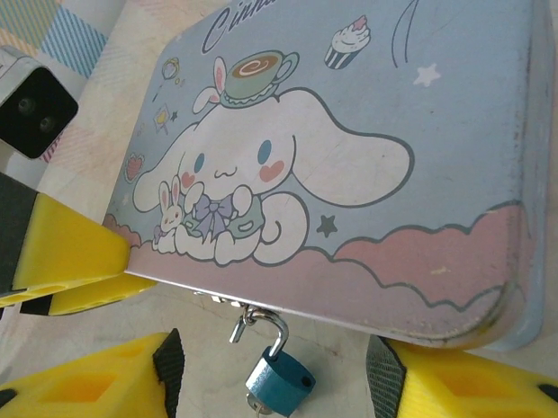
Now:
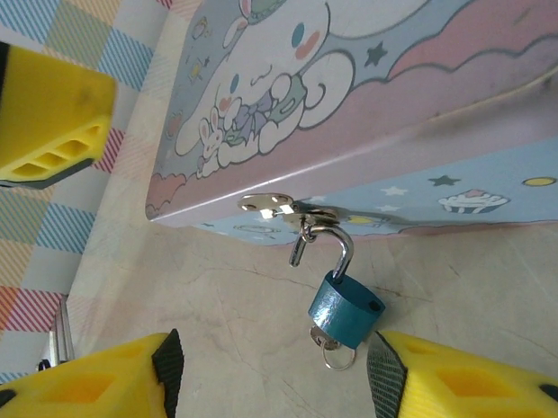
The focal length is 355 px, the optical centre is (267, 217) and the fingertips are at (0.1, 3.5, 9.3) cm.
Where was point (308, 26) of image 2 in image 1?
[274, 149]
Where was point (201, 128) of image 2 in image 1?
[161, 192]
